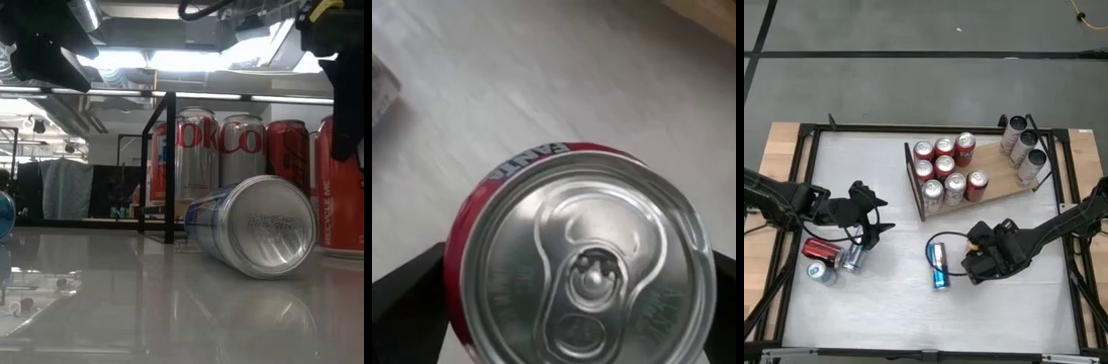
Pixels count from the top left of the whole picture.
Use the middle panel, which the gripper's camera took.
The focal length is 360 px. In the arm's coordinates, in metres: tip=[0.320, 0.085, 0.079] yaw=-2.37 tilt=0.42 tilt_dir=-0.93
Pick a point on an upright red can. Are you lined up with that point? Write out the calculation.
Upright red can: pixel (581, 267)
Going straight down, the gripper lands at: (573, 260)
Error right in the picture ≈ -0.003 m
Error up in the picture ≈ 0.003 m
Picture right, in the arm's axes = (cos(yaw), sin(yaw)) = (cos(-2.37), sin(-2.37)) = (-0.717, -0.697)
Picture up, in the arm's axes = (-sin(yaw), cos(yaw)) = (0.697, -0.717)
Move = error right × picture right + error up × picture up = -0.003 × (-0.717, -0.697) + 0.003 × (0.697, -0.717) = (0.004, 0.000) m
New position = tip + move = (0.320, 0.085) + (0.004, 0.000) = (0.324, 0.085) m
Distance to move = √(0.004² + 0.000²) = 0.004 m
Lined up (within 0.02 m)? 0.004 < 0.02, so yes
